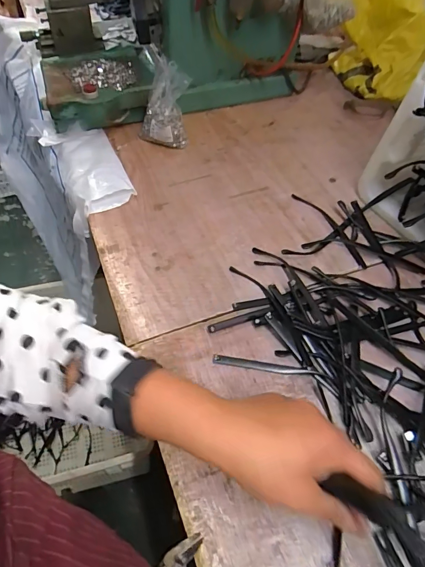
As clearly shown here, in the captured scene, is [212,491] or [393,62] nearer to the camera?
[212,491]

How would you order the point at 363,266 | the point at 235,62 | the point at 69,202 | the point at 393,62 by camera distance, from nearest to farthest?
1. the point at 363,266
2. the point at 69,202
3. the point at 235,62
4. the point at 393,62

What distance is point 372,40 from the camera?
2.262 ft

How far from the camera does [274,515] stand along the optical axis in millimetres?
334

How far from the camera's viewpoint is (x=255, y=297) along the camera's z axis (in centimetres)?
44.3

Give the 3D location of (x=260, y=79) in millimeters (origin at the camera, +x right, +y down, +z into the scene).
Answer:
(79, -349, 642)

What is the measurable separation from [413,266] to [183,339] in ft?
0.950

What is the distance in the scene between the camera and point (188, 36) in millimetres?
546

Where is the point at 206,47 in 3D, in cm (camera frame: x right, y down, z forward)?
(-1.1, -36.0, 55.7)

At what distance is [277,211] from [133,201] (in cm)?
19.6

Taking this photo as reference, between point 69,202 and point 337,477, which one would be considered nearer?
point 337,477

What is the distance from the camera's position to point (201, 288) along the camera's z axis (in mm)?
446

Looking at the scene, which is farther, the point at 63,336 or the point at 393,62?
the point at 393,62

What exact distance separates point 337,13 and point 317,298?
1.353ft

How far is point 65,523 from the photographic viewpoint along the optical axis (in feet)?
1.268

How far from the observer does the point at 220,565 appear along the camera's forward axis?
313 millimetres

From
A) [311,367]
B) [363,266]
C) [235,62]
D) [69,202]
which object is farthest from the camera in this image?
[235,62]

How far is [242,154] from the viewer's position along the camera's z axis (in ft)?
1.951

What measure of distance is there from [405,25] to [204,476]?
0.759m

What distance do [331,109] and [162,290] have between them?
0.472m

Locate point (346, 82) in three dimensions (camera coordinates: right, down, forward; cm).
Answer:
(24.1, -37.2, 71.2)

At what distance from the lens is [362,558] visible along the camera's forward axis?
32.9 cm

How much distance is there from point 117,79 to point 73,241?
1.011 feet
